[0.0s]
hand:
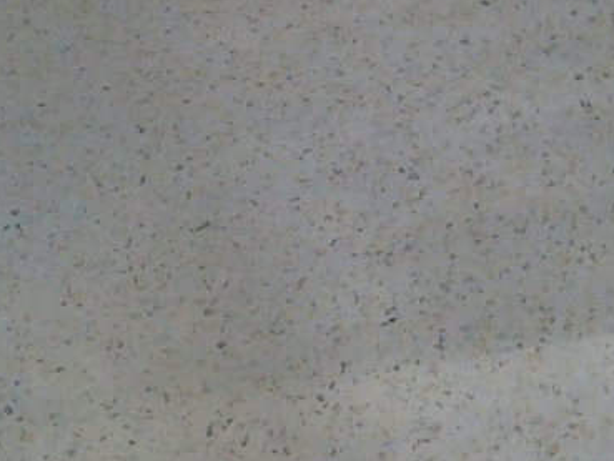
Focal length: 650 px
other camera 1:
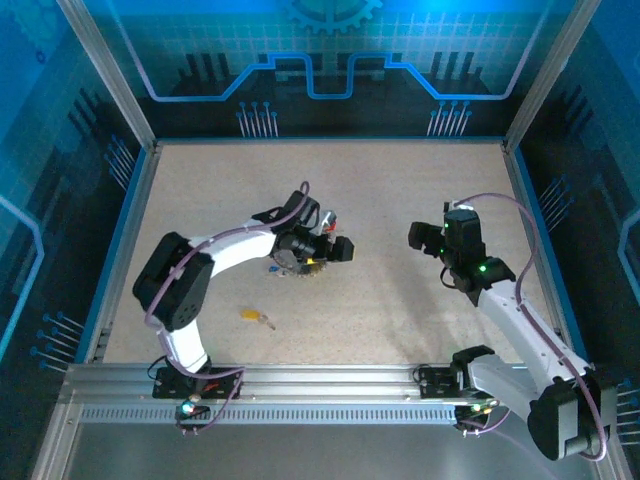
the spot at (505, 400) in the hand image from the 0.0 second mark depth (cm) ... 24.2
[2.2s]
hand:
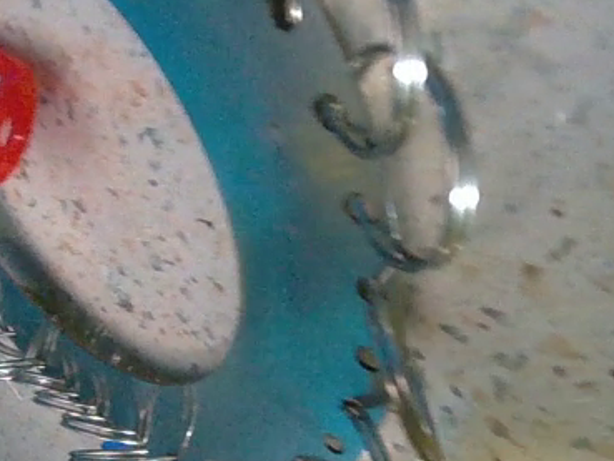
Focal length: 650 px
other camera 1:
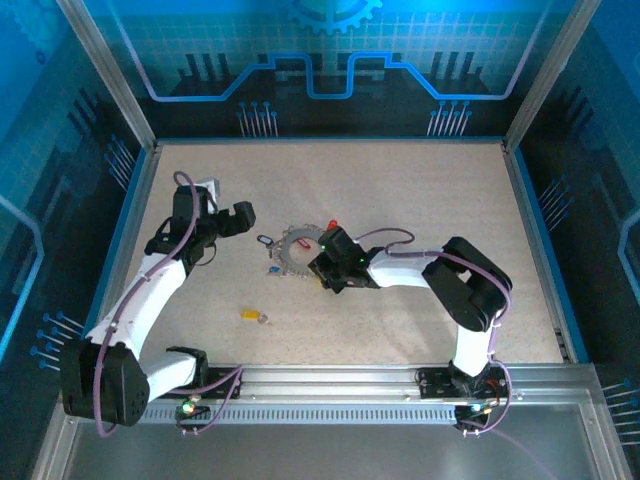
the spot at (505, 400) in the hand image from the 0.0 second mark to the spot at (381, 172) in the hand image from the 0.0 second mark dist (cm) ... 11.7
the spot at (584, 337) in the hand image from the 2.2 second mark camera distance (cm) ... 6.6
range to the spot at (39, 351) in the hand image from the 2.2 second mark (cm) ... 17.0
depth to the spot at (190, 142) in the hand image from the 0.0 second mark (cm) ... 33.8
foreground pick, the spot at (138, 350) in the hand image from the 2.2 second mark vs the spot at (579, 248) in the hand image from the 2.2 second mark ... spot at (579, 248) in the hand image from the 2.2 second mark
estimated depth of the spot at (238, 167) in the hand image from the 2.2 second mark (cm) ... 9.1
